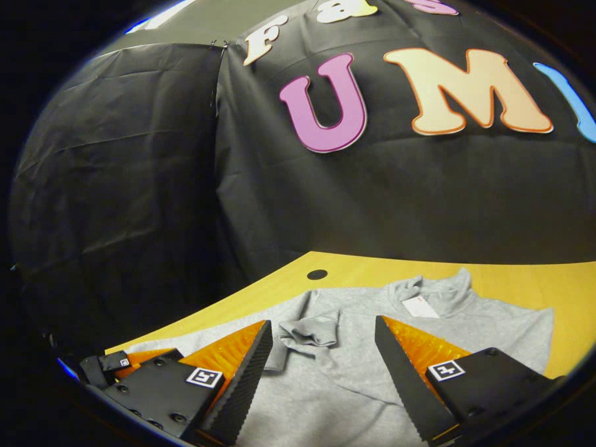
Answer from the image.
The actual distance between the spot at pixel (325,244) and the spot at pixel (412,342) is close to 58.9 cm.
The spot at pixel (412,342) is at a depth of 8.9 cm.
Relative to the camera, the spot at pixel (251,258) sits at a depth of 89.8 cm.
